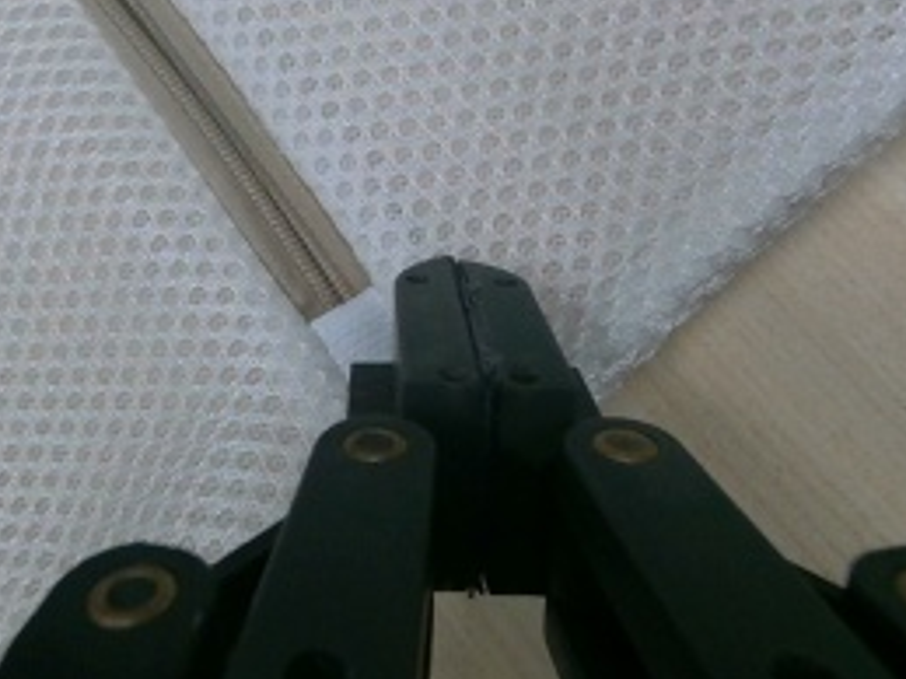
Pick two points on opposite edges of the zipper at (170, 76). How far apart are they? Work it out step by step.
Real span ≈ 1.2 cm
Edge pixels: (147, 93), (207, 51)
Span in the image = √((207 − 147)² + (93 − 51)²) = 73 px
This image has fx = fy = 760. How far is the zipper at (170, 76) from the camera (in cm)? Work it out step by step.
Depth = focal length × real span / span in the image = 760 × 1.2 / 73 = 12.5 cm
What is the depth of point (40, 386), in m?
0.122
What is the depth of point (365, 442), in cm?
7.1
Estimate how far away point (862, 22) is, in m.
0.105
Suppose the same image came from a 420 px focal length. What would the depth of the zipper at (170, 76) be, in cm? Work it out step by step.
Depth = focal length × real span / span in the image = 420 × 1.2 / 73 = 6.9 cm
